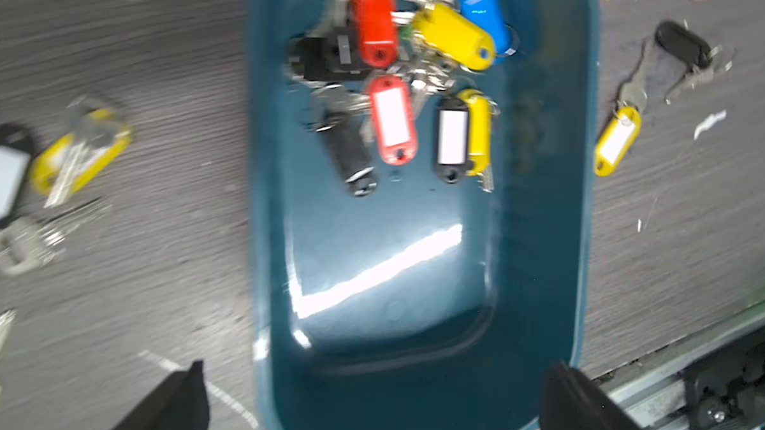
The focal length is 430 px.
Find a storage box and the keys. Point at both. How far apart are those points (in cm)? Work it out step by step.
Storage box: at (557, 182), depth ≈ 22.7 cm
Keys: at (388, 117), depth ≈ 24.1 cm
Gap across the image ≈ 9.5 cm
Depth gap = 24.1 - 22.7 = 1.4 cm
Distance = √(gap across the image² + depth gap²) = √(9.5² + 1.4²) = 9.6 cm
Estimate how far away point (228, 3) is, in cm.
22.2
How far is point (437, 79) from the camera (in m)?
0.249
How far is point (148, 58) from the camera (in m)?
0.214
